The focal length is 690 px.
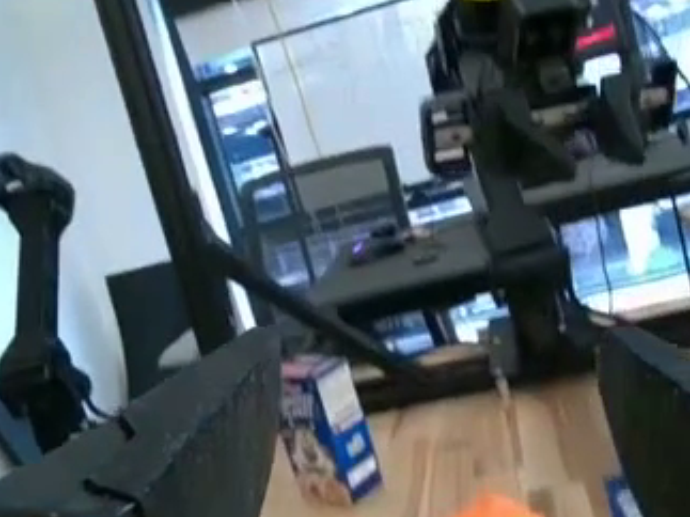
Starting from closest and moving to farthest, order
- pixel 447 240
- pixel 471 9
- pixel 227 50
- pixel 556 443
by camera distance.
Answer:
pixel 471 9 < pixel 556 443 < pixel 447 240 < pixel 227 50

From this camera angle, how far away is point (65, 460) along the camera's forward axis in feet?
0.22

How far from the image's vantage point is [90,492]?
62 millimetres

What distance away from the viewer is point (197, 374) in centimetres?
8.9

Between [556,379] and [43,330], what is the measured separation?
61.6cm

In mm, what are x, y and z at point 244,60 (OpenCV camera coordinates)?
(-514, -1022, 3590)

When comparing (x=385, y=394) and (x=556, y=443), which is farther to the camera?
(x=385, y=394)

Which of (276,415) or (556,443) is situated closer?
(276,415)

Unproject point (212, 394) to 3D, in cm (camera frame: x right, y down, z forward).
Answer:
(-1.5, 1.6, 8.2)

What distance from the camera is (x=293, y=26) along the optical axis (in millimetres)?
3487

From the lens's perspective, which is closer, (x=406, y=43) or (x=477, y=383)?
(x=477, y=383)

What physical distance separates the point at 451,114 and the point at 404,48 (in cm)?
307.3

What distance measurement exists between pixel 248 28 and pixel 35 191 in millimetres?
2830

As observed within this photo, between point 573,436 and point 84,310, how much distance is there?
3673mm

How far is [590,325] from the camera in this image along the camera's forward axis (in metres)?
0.78

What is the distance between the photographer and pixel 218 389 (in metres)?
0.08

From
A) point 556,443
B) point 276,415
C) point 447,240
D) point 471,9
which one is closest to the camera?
point 276,415

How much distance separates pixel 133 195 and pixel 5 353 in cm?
302.0

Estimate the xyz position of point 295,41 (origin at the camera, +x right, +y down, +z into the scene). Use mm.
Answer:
(-245, -1100, 3504)

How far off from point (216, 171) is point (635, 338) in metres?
3.84

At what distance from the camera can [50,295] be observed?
35.66 inches

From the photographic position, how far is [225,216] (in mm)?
3895

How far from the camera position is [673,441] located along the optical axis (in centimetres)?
8.2
